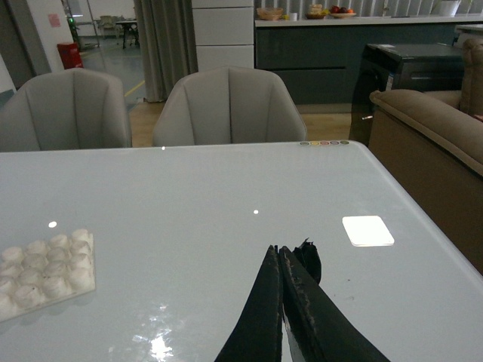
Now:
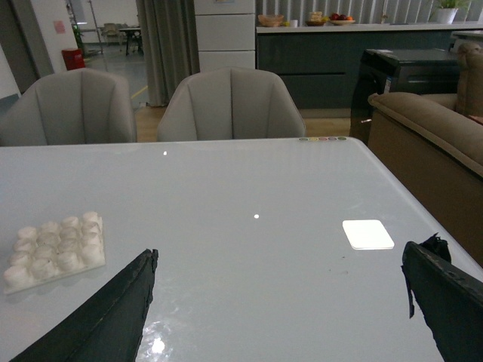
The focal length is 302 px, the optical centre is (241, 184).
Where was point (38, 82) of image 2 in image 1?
[29, 83]
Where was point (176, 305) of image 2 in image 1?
[170, 337]
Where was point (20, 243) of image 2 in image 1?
[4, 266]
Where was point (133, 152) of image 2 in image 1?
[127, 158]
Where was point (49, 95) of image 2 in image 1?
[40, 97]
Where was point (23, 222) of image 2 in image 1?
[9, 238]
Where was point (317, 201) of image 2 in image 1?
[319, 214]
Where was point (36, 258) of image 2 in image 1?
[21, 284]
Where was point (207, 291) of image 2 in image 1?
[202, 319]
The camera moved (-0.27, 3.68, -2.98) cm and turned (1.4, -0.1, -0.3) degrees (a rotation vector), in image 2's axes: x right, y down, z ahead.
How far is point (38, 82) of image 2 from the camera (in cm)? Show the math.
In image 1: (29, 83)
Lens distortion: small
With the camera's turn undone = (29, 83) rotated by (-1.4, 0.1, 0.3) degrees = (32, 90)
Shift in y = 90 - 82 = 8 px, too small to triangulate
Depth ≈ 102.4 cm
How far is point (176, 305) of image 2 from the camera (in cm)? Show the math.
In image 1: (170, 337)
Lens distortion: small
With the camera's turn undone = (170, 337) rotated by (-1.4, 0.1, 0.3) degrees = (169, 346)
Shift in y = 346 - 305 = 41 px
Pixels from centre = 346 - 184 = 162 px
Depth = (focal length * move down - pixels from centre * move ahead) / shift = (302 * 3.68 - 162 * (-2.98)) / 41 = (1111.36 - (-482.76)) / 41 = 1594.12 / 41 = 38.9 cm
